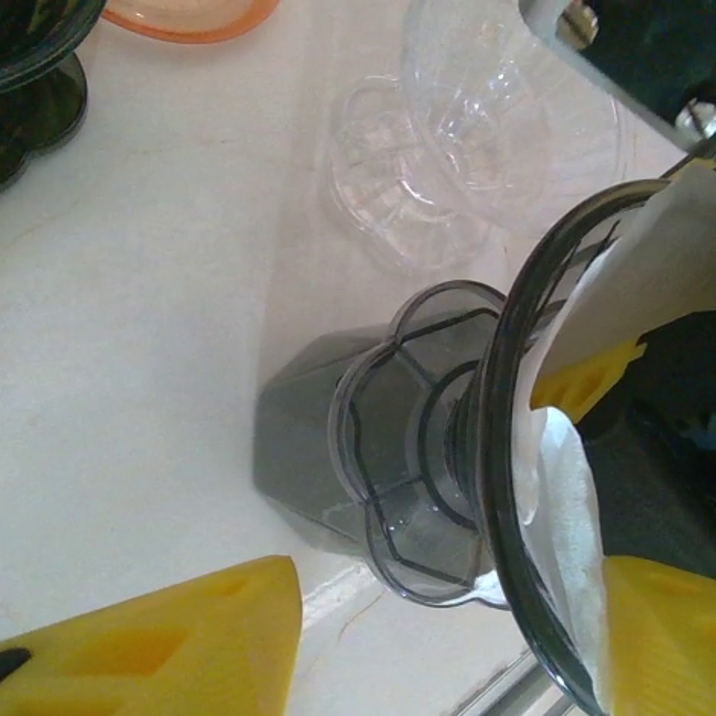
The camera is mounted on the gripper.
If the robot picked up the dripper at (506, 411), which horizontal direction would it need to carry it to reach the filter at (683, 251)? right
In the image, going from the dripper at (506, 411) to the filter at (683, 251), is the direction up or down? up
